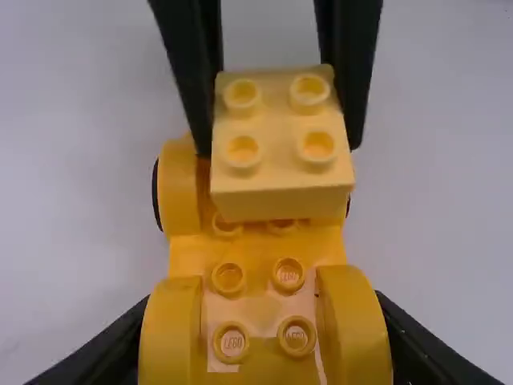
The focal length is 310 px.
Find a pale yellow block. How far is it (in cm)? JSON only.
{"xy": [281, 176], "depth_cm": 7.1}
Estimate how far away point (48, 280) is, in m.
0.107
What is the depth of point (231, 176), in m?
0.071
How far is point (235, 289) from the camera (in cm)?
8.4
